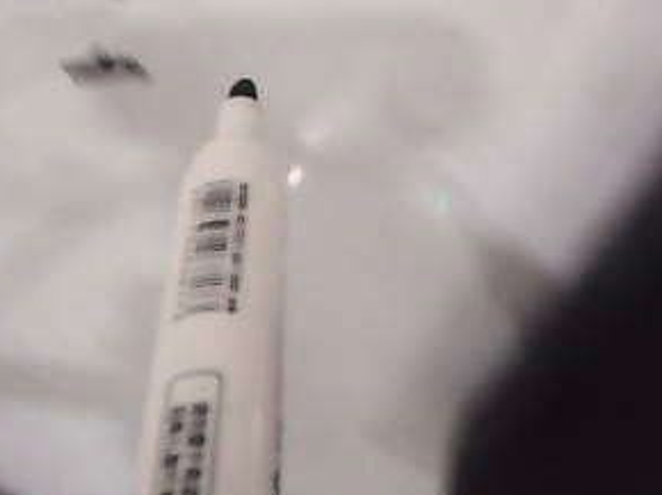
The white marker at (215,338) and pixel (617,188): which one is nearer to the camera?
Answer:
The white marker at (215,338).
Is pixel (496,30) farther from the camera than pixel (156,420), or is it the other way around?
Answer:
Pixel (496,30).
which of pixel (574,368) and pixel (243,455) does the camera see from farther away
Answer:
Pixel (574,368).
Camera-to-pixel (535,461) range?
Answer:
Approximately 23.6 cm.
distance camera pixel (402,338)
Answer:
Approximately 25.7 cm.
